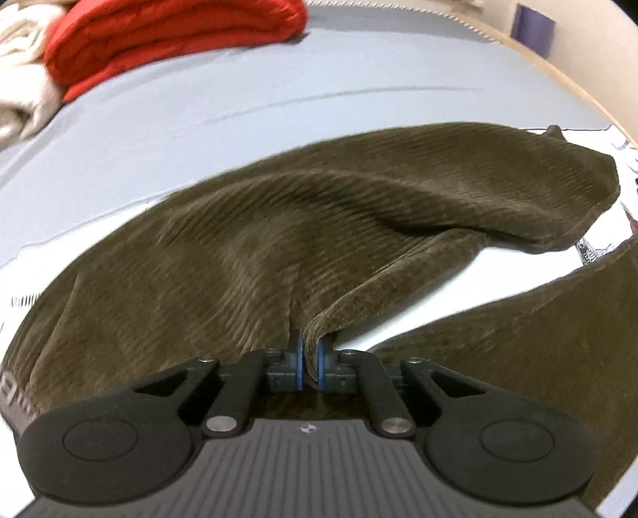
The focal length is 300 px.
### How much distance separates the camera from the spot at pixel (249,65)?
~44.2 cm

### In this picture, how far from the camera is the spot at pixel (513,104)?
~42.0 cm

### The spot at pixel (370,187) and the spot at pixel (140,79): which one is nearer to the camera?
the spot at pixel (370,187)

### Depth of the spot at pixel (310,58) minus depth of the spot at pixel (167,141)?
~13.5 cm

### Could you estimate how far the spot at pixel (217,270) is from the camera?
~20.9 cm

### What is the Euclidean distance between the spot at pixel (513,104) and the spot at pixel (217,270)?
~60.5 cm

### Give the 3D distance separating the spot at pixel (370,187) and the spot at pixel (310,58).
~41.8 cm

